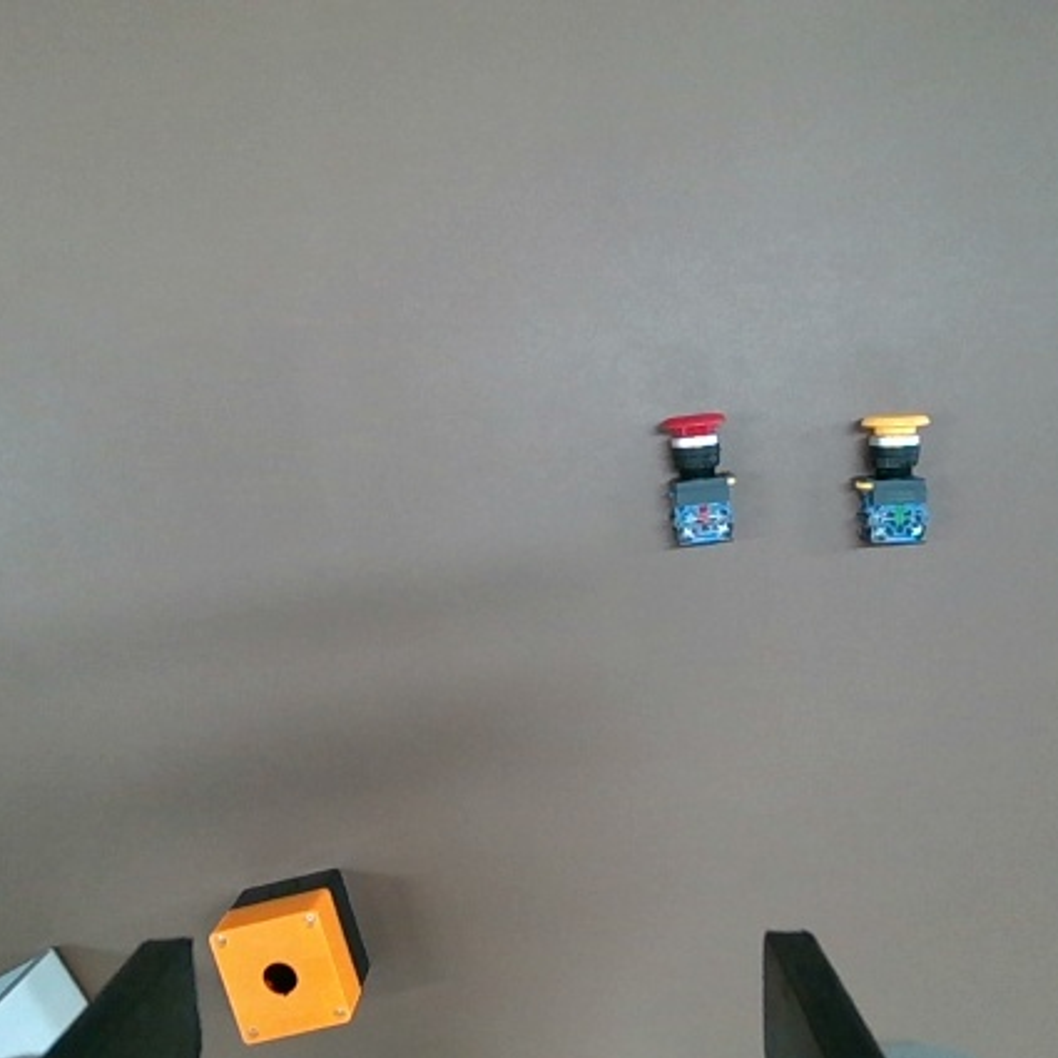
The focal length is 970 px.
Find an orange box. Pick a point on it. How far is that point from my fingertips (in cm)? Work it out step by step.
Where the fingertips would meet: pixel (480, 952), depth ≈ 16.4 cm
Orange box: pixel (287, 959), depth ≈ 59.2 cm
Ahead = object depth - fingertip depth = 59.2 - 16.4 = 42.8 cm
Right of the fingertips ≈ -14.7 cm
Down from the fingertips ≈ 16.1 cm
Total distance = √(ahead² + right² + down²) = √(42.8² + (-14.7)² + 16.1²) = 48.0 cm
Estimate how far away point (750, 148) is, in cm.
56.7
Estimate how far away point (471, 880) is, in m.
0.65
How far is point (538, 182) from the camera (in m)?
0.57
